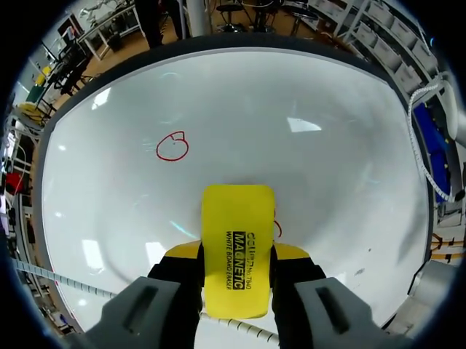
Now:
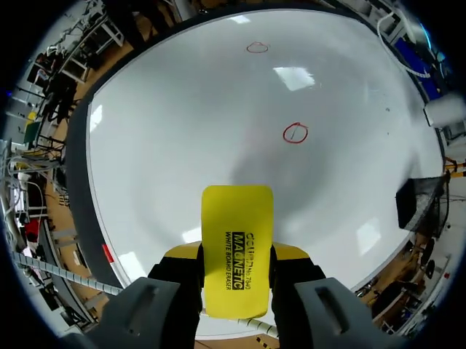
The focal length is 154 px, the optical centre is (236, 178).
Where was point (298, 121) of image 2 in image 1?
hidden
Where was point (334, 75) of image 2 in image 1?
[285, 233]
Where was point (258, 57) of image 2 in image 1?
[160, 175]
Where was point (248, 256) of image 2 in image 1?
moved
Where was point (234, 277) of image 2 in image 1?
moved
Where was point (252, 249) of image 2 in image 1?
moved
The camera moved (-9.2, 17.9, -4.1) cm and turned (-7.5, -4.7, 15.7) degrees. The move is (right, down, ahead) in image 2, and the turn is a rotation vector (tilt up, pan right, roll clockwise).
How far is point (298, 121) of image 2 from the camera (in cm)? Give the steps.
Match in image 1: hidden, so can't triangulate
Depth ≈ 16.6 cm
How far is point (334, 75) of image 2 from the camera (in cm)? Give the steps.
Match in image 1: (285, 233)
Lens distortion: too large to triangulate
Depth ≈ 16.3 cm
